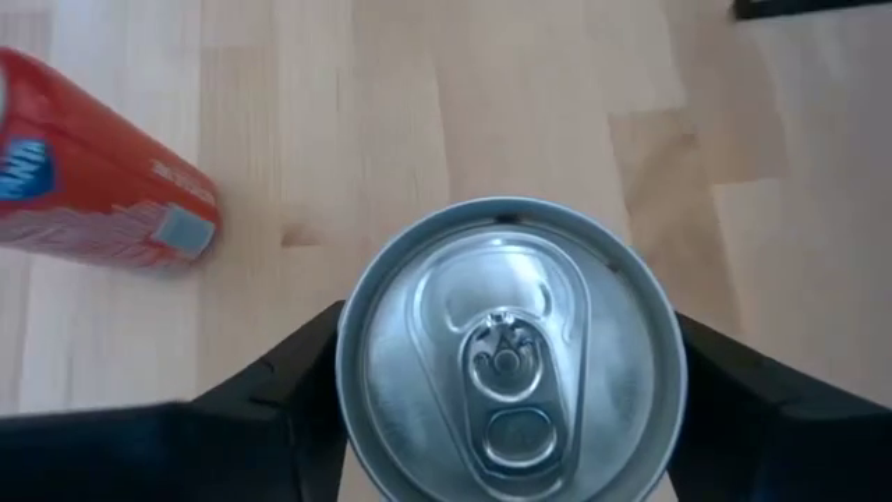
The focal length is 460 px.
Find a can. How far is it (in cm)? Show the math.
Pixel: (512, 367)
Edges: (338, 348), (682, 351)
Apparent size = √((682 - 338)² + (351 - 348)²) = 344 px
True size ≈ 6.3 cm
Depth = focal length · true size / apparent size = 460 · 6.3 / 344 = 8.4 cm
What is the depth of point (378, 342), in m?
0.088
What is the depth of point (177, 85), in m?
0.269
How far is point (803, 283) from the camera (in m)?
0.232
